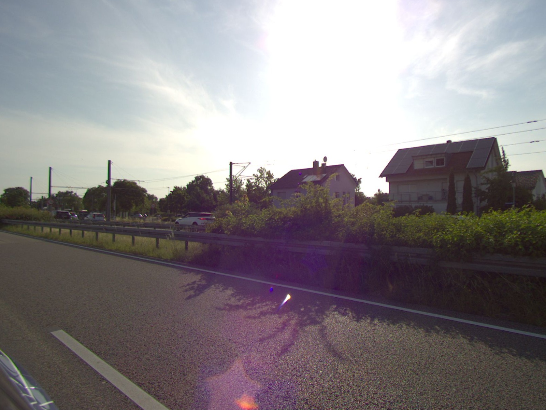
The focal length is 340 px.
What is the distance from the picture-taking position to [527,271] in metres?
4.70

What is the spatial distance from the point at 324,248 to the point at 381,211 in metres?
2.00

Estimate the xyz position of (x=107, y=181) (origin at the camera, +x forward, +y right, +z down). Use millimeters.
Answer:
(57230, -27045, -3695)

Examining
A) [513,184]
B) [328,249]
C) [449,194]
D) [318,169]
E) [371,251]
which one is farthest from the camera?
[318,169]

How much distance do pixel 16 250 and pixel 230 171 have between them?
23.8 metres

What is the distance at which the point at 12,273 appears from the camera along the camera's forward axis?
335 inches

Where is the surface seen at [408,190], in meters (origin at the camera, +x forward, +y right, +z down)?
(41.87, 17.05, -1.80)

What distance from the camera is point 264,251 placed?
828 cm

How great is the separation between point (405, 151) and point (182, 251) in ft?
135

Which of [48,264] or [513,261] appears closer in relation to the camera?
[513,261]

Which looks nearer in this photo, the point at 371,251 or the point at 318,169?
the point at 371,251

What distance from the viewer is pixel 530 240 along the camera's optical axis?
467cm

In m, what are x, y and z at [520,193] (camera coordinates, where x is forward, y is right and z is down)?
(29.00, 21.86, -0.99)

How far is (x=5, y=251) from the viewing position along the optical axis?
535 inches

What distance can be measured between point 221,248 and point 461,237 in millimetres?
6938

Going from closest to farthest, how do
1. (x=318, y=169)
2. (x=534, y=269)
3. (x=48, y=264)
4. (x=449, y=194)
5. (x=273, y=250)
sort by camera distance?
1. (x=534, y=269)
2. (x=273, y=250)
3. (x=48, y=264)
4. (x=449, y=194)
5. (x=318, y=169)

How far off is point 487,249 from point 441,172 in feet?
119

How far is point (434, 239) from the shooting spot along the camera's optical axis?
561cm

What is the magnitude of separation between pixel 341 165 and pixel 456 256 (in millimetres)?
49831

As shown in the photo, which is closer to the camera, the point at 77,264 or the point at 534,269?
the point at 534,269

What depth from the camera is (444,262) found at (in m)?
5.49

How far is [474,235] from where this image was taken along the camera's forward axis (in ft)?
17.1

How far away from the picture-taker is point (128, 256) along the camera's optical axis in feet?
37.9
